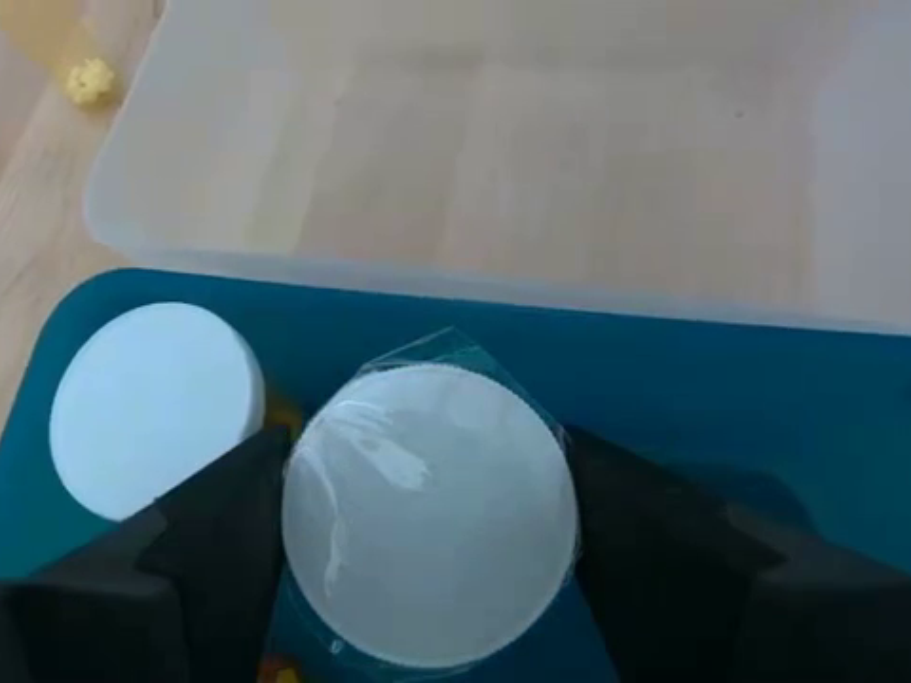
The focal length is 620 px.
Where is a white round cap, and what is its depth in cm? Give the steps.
Pixel: (158, 406)
Opposite edges: (55, 462), (241, 338)
Size in the image = √((241 - 55)² + (462 - 338)²) = 224 px
True size ≈ 4.4 cm
Distance = focal length · true size / size in the image = 620 · 4.4 / 224 = 12.2 cm
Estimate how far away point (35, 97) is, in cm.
26.8
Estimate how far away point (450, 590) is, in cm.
9.0
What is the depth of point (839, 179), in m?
0.174
